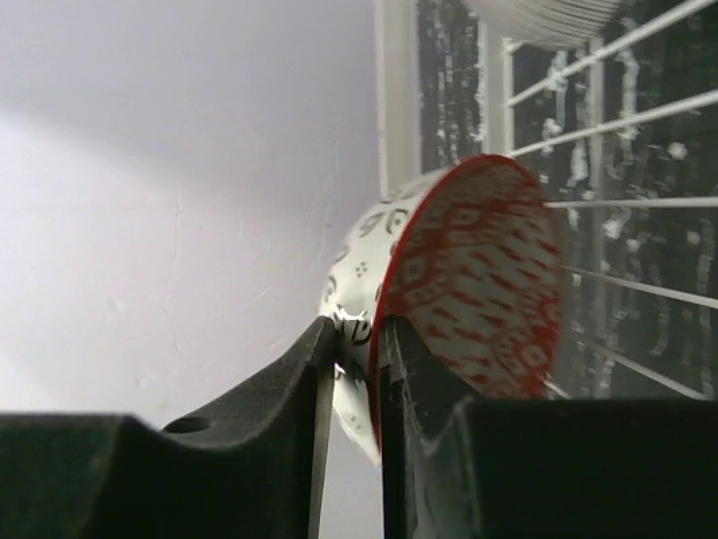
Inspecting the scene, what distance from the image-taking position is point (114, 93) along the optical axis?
67.6cm

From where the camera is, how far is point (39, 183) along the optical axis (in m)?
0.687

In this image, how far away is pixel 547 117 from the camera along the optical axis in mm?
321

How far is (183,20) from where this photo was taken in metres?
0.668

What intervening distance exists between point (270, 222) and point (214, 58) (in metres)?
0.219

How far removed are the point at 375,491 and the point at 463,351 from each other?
2.219ft

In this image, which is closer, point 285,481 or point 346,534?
point 285,481

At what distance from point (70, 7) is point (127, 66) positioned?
0.091 metres

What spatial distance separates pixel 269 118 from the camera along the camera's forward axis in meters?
0.697

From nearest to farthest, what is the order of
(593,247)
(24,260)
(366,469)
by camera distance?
(593,247) < (24,260) < (366,469)

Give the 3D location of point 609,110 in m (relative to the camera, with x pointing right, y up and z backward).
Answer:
(0.123, 0.078, -0.252)

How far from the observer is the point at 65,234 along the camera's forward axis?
2.298 ft

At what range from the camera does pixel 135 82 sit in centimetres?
67.6

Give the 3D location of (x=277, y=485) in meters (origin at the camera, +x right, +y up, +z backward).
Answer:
(-0.012, -0.032, -0.079)

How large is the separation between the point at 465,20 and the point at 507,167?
0.356 meters

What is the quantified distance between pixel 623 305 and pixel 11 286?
737 mm

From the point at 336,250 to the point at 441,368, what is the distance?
2.098 ft

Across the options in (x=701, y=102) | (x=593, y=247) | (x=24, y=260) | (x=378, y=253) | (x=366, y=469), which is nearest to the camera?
(x=378, y=253)

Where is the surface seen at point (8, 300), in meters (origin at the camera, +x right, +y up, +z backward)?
(-0.455, -0.040, -0.708)

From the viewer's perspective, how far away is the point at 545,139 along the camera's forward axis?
32.5 centimetres

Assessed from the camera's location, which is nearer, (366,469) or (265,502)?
(265,502)

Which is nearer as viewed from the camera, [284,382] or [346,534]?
[284,382]

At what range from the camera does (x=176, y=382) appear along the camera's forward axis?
2.447 feet
